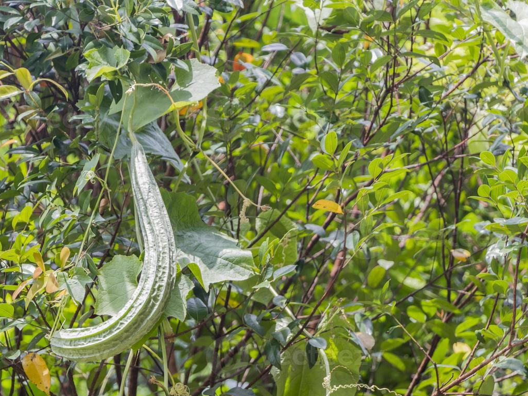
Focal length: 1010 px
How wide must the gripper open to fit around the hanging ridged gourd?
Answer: 0.04 metres
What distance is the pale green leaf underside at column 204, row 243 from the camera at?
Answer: 1.50 metres
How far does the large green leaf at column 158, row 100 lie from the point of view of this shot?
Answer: 1.45 metres
